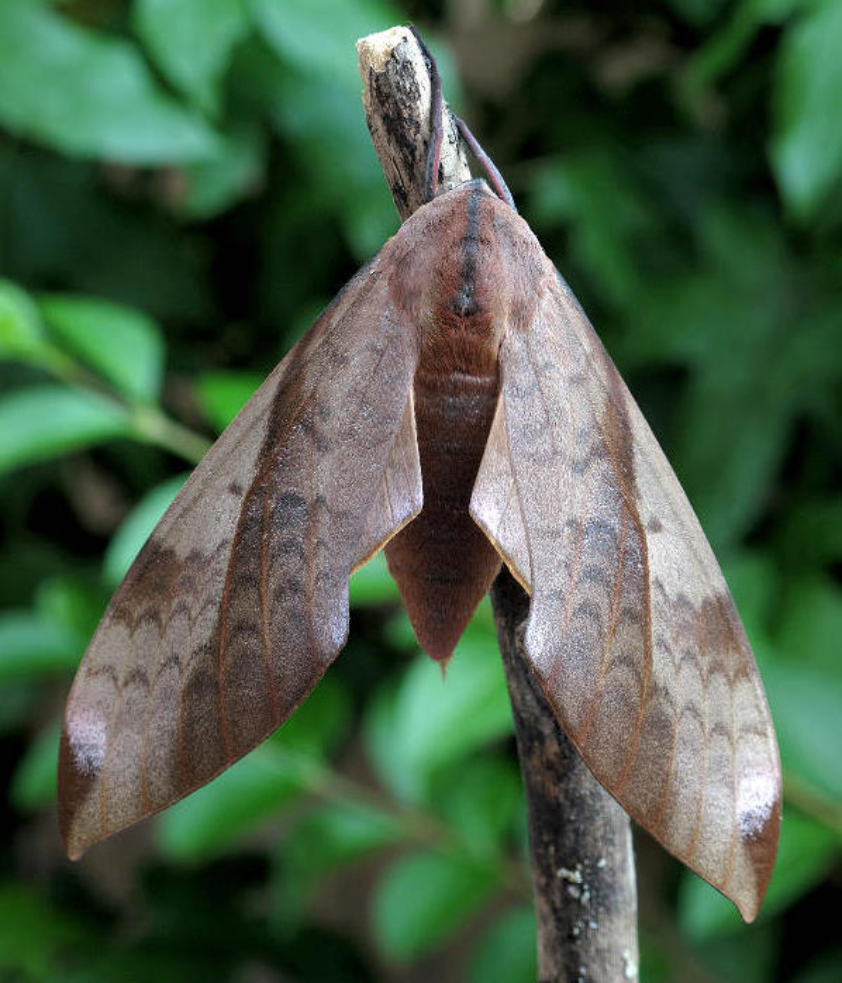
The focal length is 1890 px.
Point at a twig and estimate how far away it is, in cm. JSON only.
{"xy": [548, 759], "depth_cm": 14.7}
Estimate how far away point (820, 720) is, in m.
0.226
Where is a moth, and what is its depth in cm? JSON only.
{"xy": [448, 500], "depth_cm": 15.1}
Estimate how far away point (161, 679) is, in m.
0.151
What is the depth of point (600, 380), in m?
0.156
